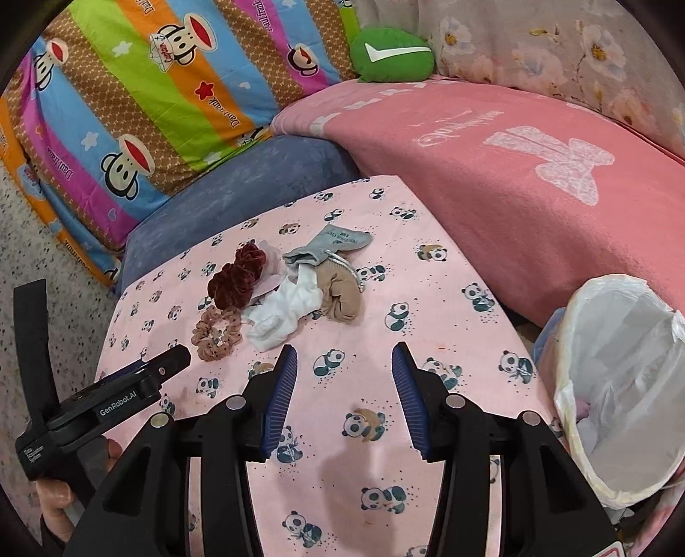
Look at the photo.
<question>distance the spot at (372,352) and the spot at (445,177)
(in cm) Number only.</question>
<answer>30.5</answer>
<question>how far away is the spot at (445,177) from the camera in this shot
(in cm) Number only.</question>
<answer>37.6</answer>
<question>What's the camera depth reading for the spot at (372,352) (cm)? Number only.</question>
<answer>23.7</answer>
